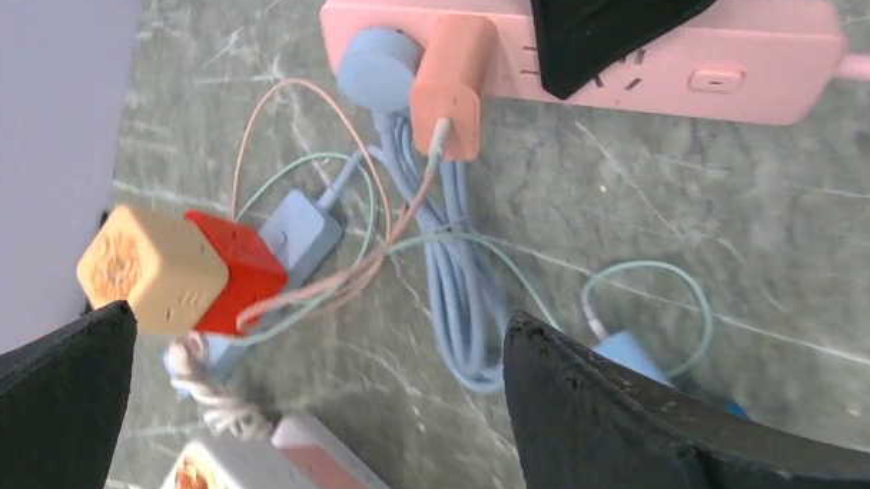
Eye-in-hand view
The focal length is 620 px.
> Assuming the lens faces north, is the pink plug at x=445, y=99 east or west of the pink power strip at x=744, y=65?
west
> Taking x to grow rightward, would the offset dx = x_centre - x_object for the pink power strip be positive or negative?
negative
